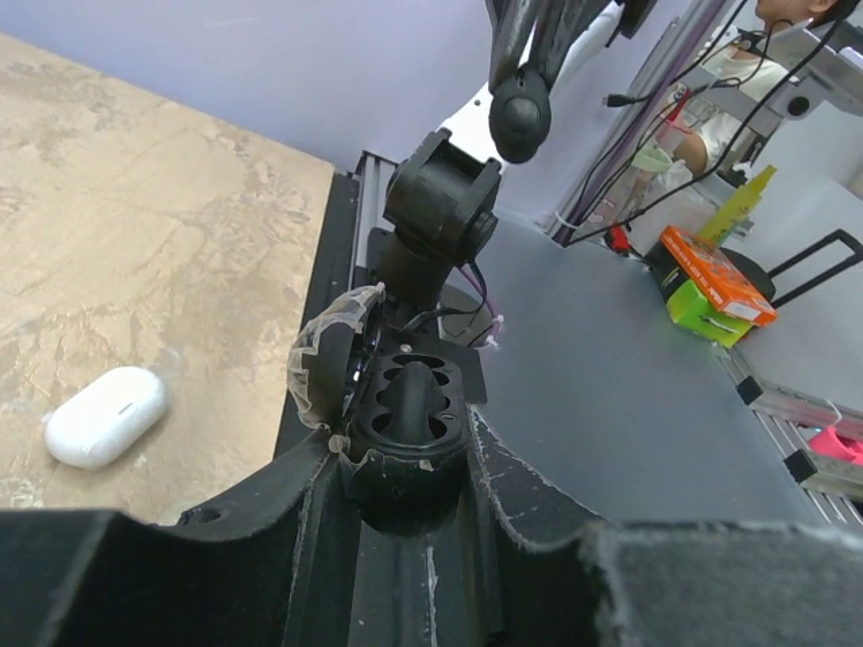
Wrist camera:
Q1. Can you estimate how wide the white charging case actually is? Report lengths in cm. Tell me briefly.
A1. About 4.1 centimeters across.

